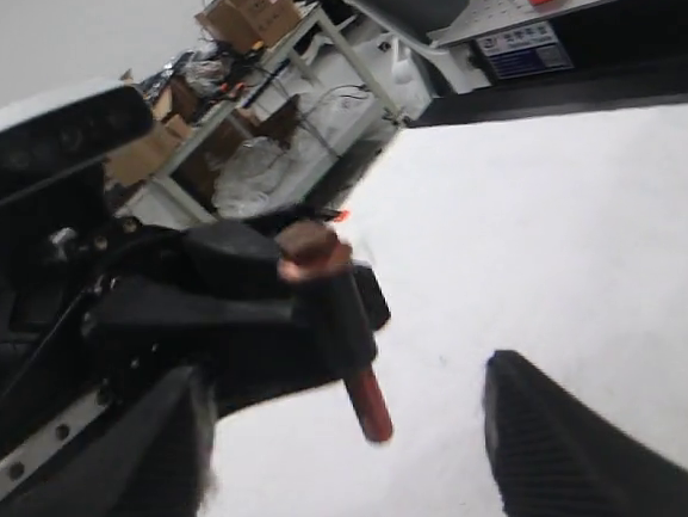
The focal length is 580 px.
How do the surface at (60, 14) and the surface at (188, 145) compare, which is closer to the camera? The surface at (188, 145) is the nearer one.
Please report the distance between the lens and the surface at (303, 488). Around 48.5 cm.
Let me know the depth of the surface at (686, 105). Depth: 50.1 cm.
